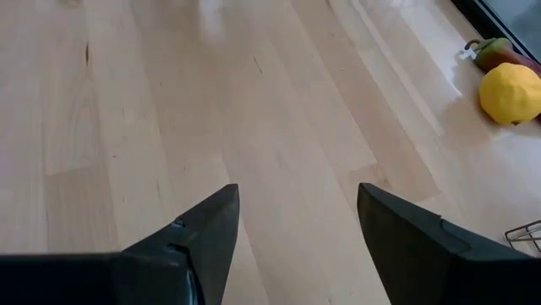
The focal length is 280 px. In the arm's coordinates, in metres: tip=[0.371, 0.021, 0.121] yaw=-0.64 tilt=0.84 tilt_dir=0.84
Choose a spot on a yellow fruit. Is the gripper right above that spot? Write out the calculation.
Yellow fruit: pixel (510, 87)
Going straight down, the gripper lands at: (268, 245)
Gap right in the image ≈ 0.242 m
Gap up in the image ≈ 0.151 m
Image right, in the arm's axes = (cos(yaw), sin(yaw)) = (cos(-0.64), sin(-0.64)) = (0.802, -0.597)
Image up, in the arm's axes = (-sin(yaw), cos(yaw)) = (0.597, 0.802)
Move = gap right × image right + gap up × image up = 0.242 × (0.802, -0.597) + 0.151 × (0.597, 0.802) = (0.284, -0.023) m
Target = tip + move = (0.371, 0.021) + (0.284, -0.023) = (0.655, -0.002) m
Distance to move = √(0.284² + (-0.023)²) = 0.285 m
Lined up (within 0.02 m)? 0.285 ≥ 0.02, so no
